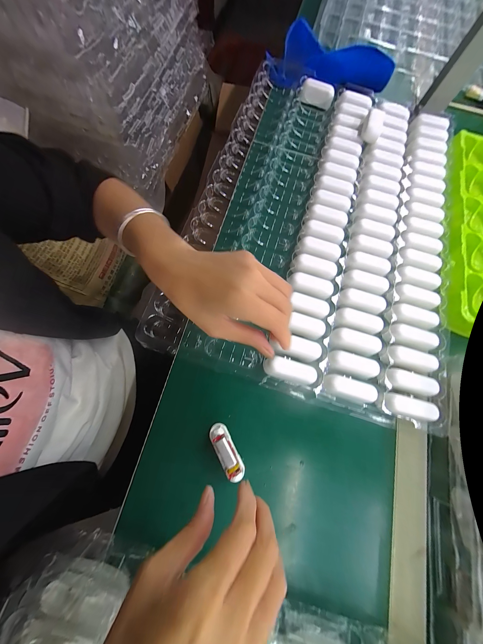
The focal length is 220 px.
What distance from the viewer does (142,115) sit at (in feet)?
1.969

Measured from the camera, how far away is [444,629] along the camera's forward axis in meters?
0.232

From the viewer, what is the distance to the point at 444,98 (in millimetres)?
409

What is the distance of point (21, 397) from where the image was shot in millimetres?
198

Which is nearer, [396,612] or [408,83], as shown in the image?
[396,612]

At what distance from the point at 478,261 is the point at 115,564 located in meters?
0.627

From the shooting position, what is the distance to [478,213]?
36.9 cm

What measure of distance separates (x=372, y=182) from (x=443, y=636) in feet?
1.870

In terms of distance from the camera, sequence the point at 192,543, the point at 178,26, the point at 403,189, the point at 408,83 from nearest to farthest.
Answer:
the point at 192,543, the point at 403,189, the point at 408,83, the point at 178,26

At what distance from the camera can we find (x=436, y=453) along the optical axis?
0.926ft

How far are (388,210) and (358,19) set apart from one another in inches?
20.56

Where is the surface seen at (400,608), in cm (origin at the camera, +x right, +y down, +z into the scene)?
(16.6, 29.9, 22.7)

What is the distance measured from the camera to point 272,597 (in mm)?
139

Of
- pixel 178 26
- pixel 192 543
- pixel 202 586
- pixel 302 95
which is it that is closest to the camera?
pixel 202 586

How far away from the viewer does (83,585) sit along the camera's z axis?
7.63 inches

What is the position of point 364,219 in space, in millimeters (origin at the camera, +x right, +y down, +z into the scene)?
(190, -159, 338)

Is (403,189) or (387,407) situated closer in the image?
(387,407)

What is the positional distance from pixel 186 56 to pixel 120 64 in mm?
408

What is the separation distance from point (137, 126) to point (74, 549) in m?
0.849

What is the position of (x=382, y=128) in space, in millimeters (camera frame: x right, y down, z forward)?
(253, -346, 390)

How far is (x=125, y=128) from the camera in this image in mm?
549

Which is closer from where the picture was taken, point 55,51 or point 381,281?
point 381,281

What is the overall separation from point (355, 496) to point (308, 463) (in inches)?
3.48
